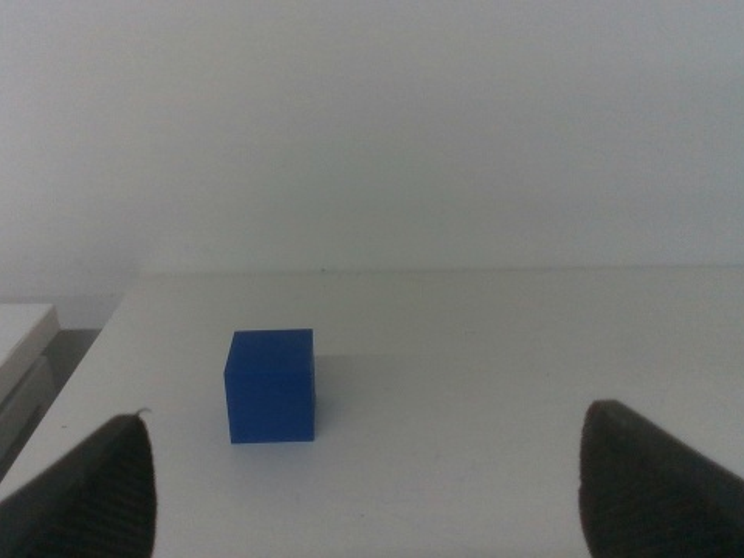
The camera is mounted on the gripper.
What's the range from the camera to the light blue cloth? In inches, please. not in this picture
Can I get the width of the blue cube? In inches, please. 2.0
